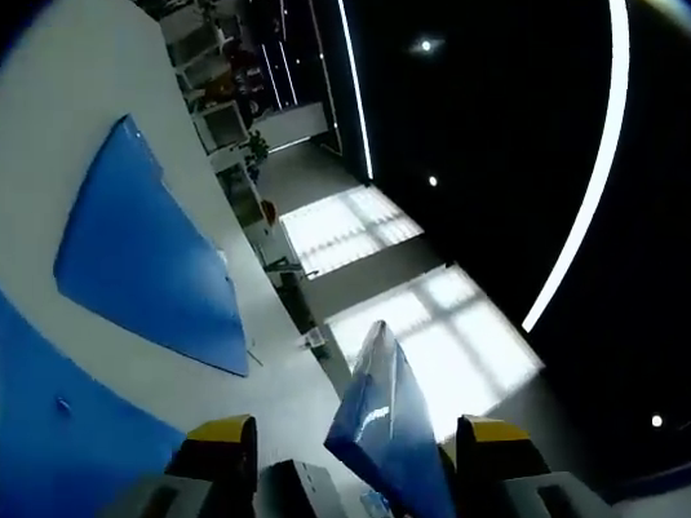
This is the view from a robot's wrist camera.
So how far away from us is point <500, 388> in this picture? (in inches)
81.5 in.

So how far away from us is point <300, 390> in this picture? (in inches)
27.1 in.

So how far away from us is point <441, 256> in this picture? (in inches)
138.1 in.

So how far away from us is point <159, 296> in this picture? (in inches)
8.5 in.

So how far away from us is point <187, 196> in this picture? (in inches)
17.0 in.

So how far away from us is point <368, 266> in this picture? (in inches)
143.0 in.

